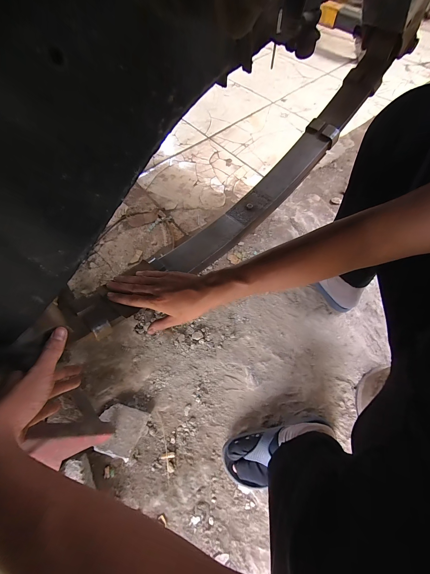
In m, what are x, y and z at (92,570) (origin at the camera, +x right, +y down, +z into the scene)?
(-0.067, 0.156, 0.125)

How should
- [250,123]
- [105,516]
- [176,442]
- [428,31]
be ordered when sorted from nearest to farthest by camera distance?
1. [105,516]
2. [176,442]
3. [250,123]
4. [428,31]

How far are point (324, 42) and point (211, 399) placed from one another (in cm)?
196.2

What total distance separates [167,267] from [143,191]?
605mm

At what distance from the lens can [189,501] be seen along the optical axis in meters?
0.498

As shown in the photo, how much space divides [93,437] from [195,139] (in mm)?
1179

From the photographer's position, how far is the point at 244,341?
621 mm

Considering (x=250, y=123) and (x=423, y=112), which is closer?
(x=423, y=112)

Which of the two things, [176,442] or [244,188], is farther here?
[244,188]

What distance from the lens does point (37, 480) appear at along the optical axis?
0.163m

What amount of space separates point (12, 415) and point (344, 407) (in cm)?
63.1

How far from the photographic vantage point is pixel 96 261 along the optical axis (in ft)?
2.458

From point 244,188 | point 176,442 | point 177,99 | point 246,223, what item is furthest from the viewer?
point 244,188

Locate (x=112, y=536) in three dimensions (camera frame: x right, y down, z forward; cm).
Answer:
(-6.4, 15.6, 14.2)

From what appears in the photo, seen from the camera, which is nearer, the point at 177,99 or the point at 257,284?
the point at 177,99

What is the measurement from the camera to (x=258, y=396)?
0.568 metres

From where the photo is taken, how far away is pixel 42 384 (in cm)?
23.3

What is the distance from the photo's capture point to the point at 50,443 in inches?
16.79

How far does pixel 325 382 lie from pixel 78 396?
60.4 cm

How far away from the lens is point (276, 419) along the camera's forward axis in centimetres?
54.9

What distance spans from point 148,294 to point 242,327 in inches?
13.76

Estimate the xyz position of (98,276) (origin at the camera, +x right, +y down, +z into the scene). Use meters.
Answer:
(-0.368, -0.033, 0.720)

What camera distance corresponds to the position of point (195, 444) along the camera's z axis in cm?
54.4
